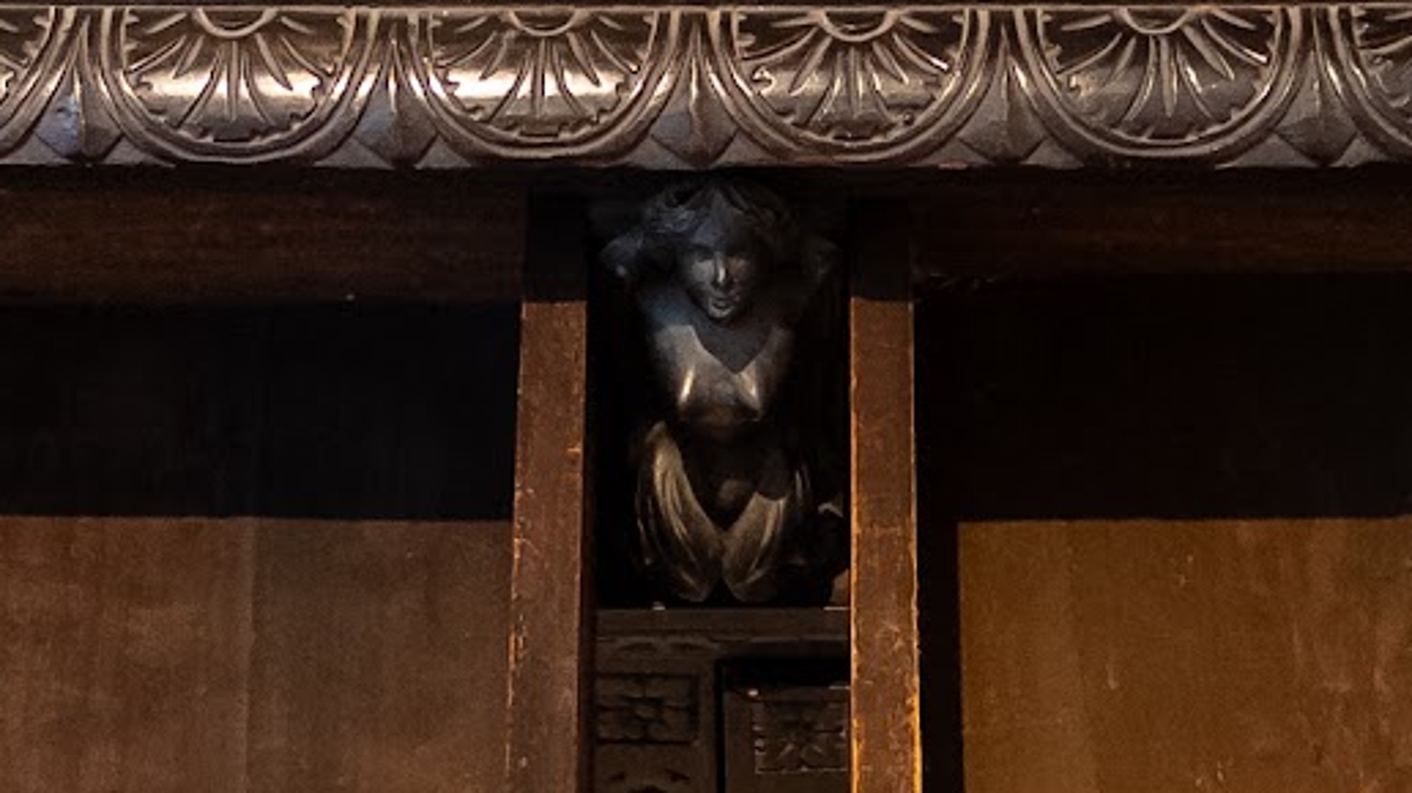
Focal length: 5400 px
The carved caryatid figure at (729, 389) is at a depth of 6 ft.
